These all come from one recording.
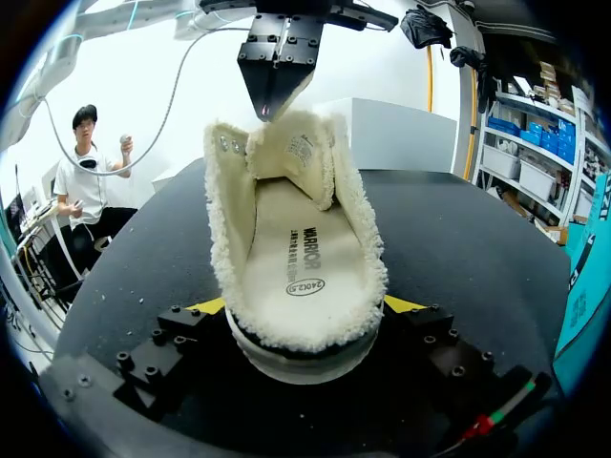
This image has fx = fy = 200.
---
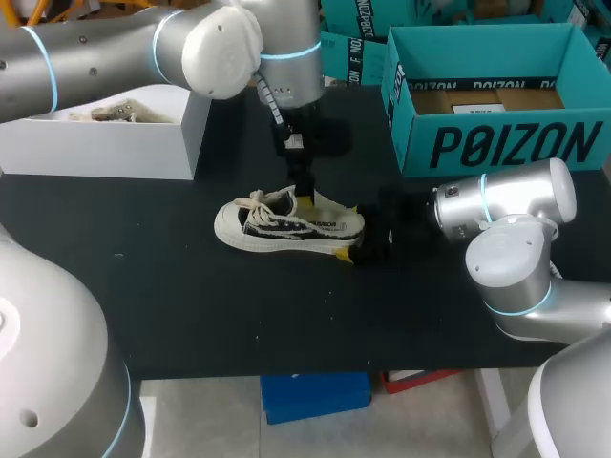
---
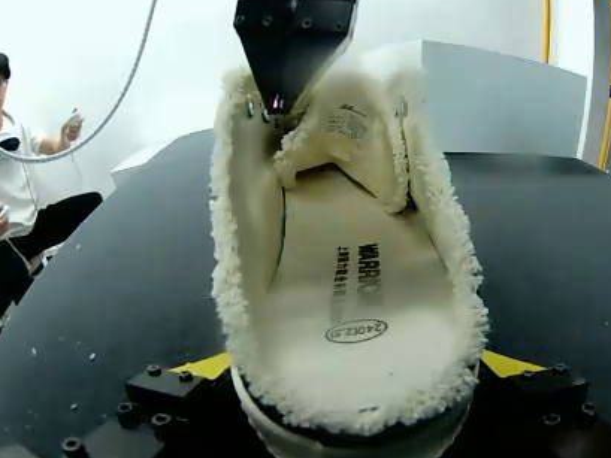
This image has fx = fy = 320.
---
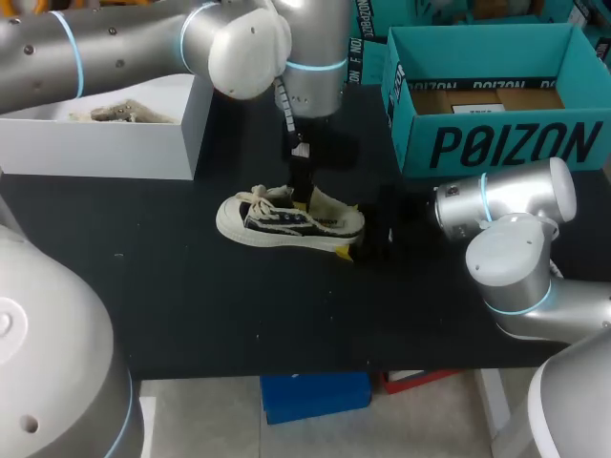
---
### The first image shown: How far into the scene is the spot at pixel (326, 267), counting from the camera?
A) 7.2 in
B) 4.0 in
B)

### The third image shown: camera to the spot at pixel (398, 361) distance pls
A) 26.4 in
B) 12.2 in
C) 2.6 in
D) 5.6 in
C)

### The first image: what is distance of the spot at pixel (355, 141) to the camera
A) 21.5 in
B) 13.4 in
B)

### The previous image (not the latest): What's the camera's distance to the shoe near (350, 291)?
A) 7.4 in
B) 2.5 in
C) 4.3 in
C)

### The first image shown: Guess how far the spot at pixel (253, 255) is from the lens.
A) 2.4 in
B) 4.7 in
B)

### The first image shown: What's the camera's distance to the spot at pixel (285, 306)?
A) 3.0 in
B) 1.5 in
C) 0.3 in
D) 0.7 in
A)

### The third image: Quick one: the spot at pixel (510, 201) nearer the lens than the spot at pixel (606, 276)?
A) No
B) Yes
A)

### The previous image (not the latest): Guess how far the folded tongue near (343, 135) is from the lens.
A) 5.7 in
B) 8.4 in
A)

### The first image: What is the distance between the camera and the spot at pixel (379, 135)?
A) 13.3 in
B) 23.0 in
A)

